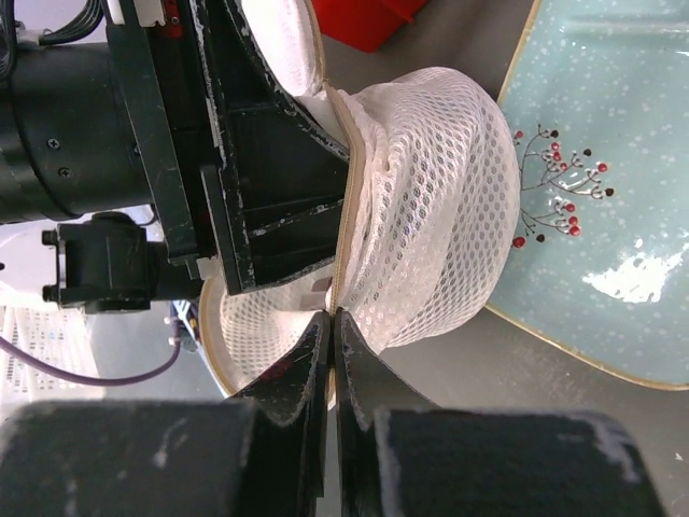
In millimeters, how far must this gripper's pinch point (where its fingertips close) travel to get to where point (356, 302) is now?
12

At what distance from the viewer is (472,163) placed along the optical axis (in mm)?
176

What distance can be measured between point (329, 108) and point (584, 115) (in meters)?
0.141

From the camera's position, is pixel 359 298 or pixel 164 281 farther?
pixel 164 281

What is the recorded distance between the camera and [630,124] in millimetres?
196

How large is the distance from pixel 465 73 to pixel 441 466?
0.278 m

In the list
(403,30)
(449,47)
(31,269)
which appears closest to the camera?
(449,47)

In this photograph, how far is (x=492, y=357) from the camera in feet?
0.826

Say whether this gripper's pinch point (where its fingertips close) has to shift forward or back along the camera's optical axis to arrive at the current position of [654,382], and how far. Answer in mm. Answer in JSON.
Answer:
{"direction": "forward", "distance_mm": 27}

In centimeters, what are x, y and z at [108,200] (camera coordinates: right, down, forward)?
(-8.2, -2.1, 14.5)

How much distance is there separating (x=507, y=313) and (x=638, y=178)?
8.8cm

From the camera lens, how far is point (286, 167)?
14.6 cm

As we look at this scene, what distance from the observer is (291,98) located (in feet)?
0.436

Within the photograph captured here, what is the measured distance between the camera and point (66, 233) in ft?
1.143

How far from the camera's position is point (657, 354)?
0.179 m

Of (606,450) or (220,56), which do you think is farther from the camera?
(220,56)

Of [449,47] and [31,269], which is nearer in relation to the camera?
[449,47]

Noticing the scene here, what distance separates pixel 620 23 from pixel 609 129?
0.049 m

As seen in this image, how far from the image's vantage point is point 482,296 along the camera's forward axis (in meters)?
0.202

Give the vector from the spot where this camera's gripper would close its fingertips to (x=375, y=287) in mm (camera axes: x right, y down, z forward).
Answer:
(15, -11, 9)

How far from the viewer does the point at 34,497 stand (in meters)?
0.029

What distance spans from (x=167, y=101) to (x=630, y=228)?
203mm

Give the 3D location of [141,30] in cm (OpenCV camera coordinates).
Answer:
(-5.4, -6.1, 11.0)

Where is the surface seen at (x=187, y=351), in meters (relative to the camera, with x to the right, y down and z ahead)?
(-0.189, 0.108, 0.508)

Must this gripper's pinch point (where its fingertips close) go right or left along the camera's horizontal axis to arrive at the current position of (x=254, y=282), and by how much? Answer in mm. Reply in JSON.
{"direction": "left", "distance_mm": 27}

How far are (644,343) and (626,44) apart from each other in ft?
0.455

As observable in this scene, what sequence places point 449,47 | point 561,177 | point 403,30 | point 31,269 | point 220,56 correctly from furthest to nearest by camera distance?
point 31,269 → point 403,30 → point 449,47 → point 561,177 → point 220,56
